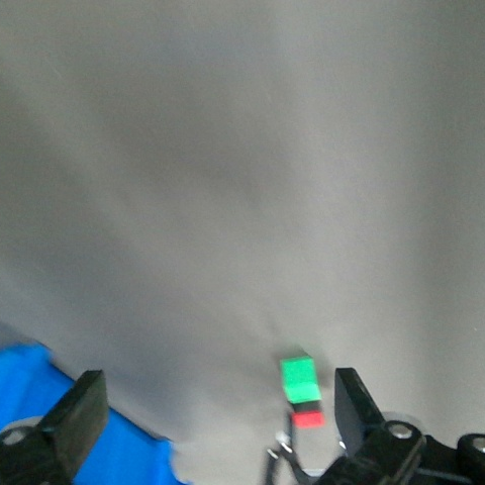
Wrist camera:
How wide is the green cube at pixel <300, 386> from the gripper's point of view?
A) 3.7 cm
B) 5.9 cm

A

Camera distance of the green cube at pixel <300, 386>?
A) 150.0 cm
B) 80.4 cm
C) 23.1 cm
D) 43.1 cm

D

